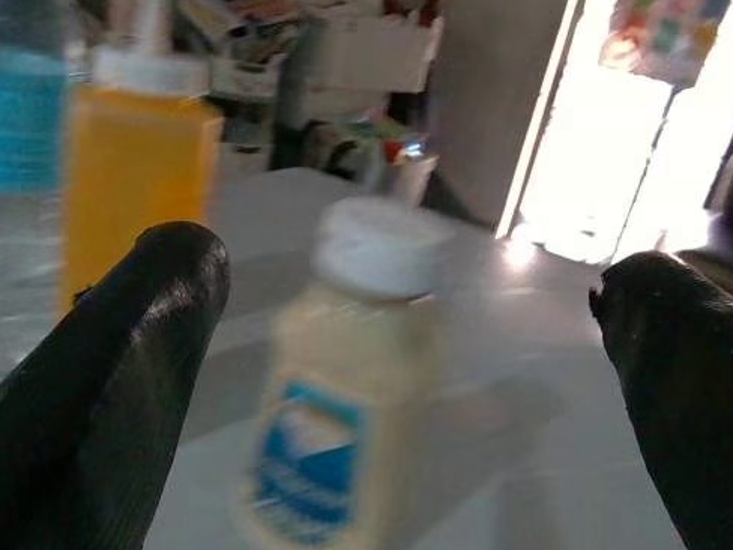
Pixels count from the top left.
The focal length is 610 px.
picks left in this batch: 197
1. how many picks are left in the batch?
There are 197 picks left in the batch.
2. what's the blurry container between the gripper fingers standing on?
a pale grey tabletop
3. What depth does the camera see the jar @ (344, 388) at? Give it in centimeters.
Seen from the camera, the jar @ (344, 388) lies at a depth of 19.5 cm.
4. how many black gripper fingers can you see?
two
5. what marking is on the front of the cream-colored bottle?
It has a blue label with a white patch on it.
6. How far from the camera would you say the surface at (658, 299) is? Give it in centimeters.
The camera sees the surface at (658, 299) at a depth of 8.8 cm.
7. What distance is the surface at (356, 537) from the camera at? Give it in centimeters.
From where the picture was taken, the surface at (356, 537) is about 21.7 cm away.
